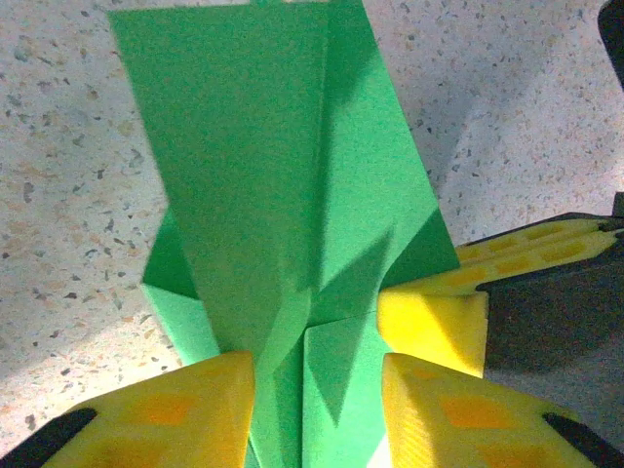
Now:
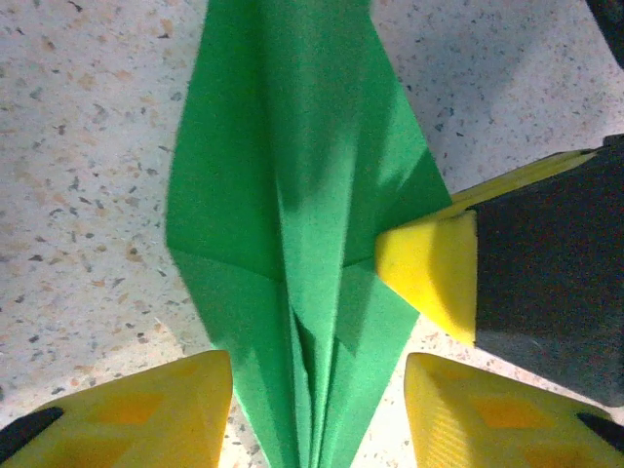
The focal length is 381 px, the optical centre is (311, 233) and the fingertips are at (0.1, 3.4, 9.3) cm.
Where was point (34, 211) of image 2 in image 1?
[71, 251]
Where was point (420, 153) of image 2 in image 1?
[430, 211]
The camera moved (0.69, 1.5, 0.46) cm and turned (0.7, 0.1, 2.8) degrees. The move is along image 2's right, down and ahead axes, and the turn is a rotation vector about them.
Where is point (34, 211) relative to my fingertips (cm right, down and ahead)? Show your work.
Same point in image 1: (71, 251)
Lens distortion: small
Without the rotation = (71, 251) rotated by (-0.7, -0.1, -2.8) degrees = (71, 267)
Disparity in y = 267 − 211 = 56 px
Pixels from centre = 267 − 233 = 34 px
Depth = (focal length × move down − pixels from centre × move ahead) ÷ disparity = (381 × 1.5 − 34 × 0.46) ÷ 56 = (571.5 − 15.64) ÷ 56 = 555.86 ÷ 56 = 9.9 cm
Right of the camera = (x − centre x) × depth ÷ focal length = (34 − 311) × 9.9 ÷ 381 = -7.2 cm
Down from the camera = (y − centre y) × depth ÷ focal length = (211 − 233) × 9.9 ÷ 381 = -0.6 cm
From the fingertips = (right, down, depth) − fingertips = (-7.2, -0.6, 9.9) − (0.1, 3.4, 9.3) = (-7.3, -4.0, 0.6) cm
Between the fingers? no
